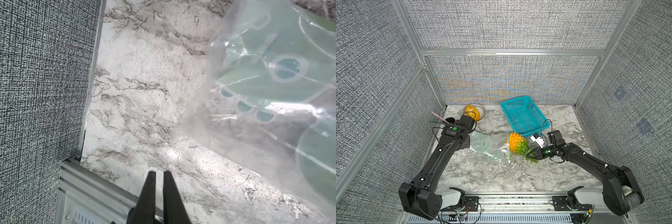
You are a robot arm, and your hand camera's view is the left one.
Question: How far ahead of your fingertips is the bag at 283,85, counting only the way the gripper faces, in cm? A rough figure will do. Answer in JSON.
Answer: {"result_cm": 14}

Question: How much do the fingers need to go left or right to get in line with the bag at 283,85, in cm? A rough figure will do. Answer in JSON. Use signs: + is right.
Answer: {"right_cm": 19}

